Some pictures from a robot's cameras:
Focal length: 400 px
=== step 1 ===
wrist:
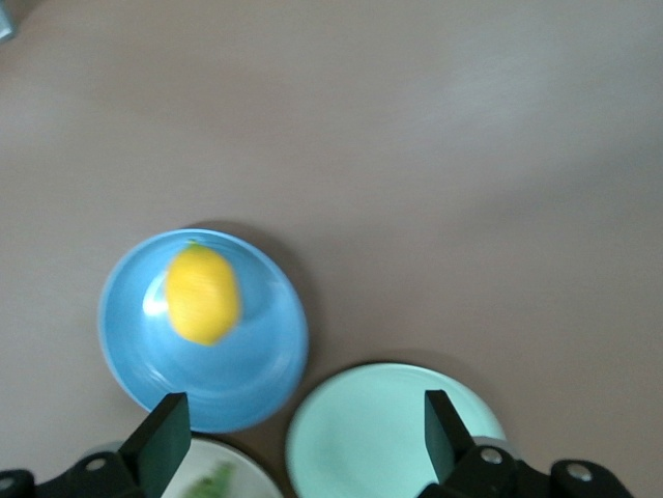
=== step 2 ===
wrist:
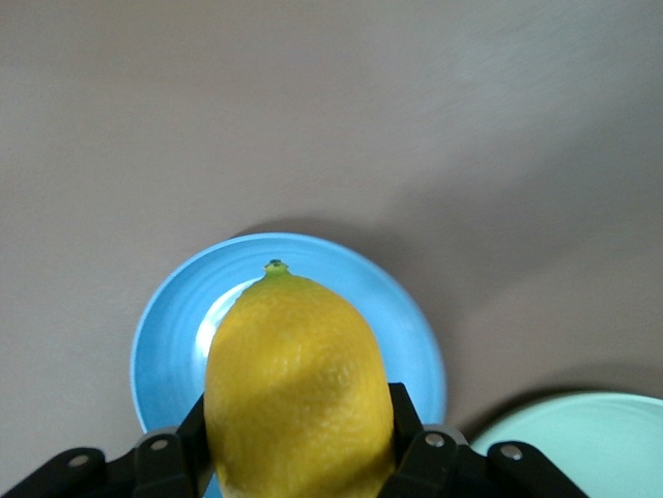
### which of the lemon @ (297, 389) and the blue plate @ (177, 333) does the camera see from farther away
the blue plate

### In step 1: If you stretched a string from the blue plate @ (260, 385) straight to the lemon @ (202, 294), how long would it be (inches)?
about 4.7 in

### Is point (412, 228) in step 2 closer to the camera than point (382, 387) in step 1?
yes

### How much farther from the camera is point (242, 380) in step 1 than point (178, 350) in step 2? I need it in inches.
4.9 in

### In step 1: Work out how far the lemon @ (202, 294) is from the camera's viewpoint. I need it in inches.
about 12.6 in

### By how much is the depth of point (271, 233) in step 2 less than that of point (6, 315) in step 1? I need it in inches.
7.1 in

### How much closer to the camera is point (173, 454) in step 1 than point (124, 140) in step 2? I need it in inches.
4.7 in

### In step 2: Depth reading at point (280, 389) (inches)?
about 4.3 in

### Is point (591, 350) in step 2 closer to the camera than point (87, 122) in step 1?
yes

